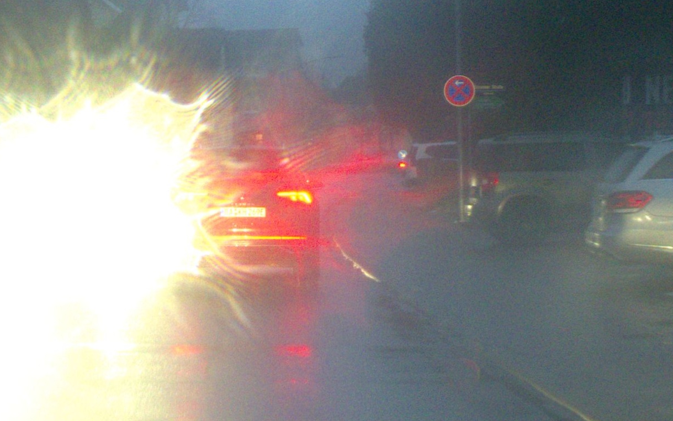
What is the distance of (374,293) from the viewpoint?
2106 cm

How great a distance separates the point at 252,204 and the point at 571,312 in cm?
454

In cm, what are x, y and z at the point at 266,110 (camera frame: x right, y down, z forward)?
(-77, -110, 2098)

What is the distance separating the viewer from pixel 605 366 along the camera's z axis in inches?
519

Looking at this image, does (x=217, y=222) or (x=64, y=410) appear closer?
(x=64, y=410)

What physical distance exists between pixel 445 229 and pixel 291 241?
16320 millimetres

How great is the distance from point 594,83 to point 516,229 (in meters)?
10.3

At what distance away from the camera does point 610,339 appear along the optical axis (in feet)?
49.5

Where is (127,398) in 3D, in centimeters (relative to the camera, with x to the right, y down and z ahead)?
(-132, 117, 1190)

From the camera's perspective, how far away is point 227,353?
21.0 metres

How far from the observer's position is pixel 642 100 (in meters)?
35.1

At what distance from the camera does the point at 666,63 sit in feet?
114

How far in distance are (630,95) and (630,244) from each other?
18.6 m

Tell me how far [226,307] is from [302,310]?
2.77 ft

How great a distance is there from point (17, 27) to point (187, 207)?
2766 cm

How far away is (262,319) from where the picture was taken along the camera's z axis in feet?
68.9

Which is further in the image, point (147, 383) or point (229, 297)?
point (229, 297)

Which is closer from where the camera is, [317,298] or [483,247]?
[317,298]

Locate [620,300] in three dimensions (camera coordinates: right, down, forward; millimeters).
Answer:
(2736, 861, 18349)

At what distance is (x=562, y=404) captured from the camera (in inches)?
460

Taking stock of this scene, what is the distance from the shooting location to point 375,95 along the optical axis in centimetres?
3690

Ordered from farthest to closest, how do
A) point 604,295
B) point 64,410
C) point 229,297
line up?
point 229,297
point 604,295
point 64,410

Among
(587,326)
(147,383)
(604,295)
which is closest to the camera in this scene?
(147,383)
